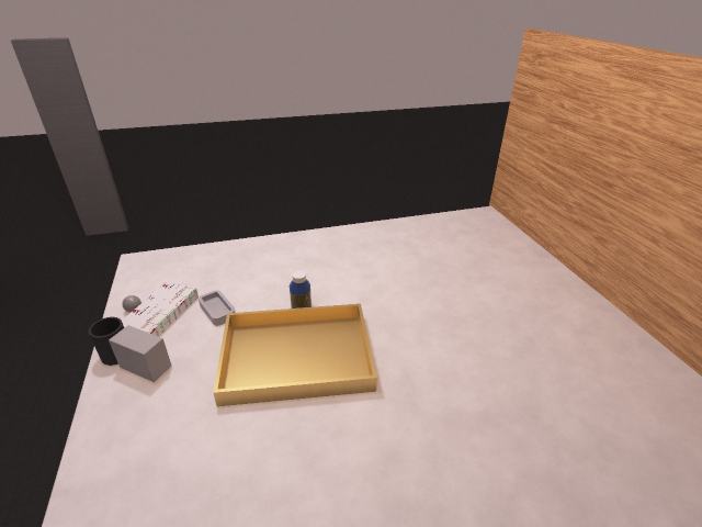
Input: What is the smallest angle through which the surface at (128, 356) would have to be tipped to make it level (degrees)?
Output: 90°
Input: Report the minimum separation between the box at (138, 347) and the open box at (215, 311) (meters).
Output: 0.132 m
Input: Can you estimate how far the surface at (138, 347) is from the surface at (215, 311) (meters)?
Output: 0.215 m
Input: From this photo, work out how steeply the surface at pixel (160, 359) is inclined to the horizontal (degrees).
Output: 90°
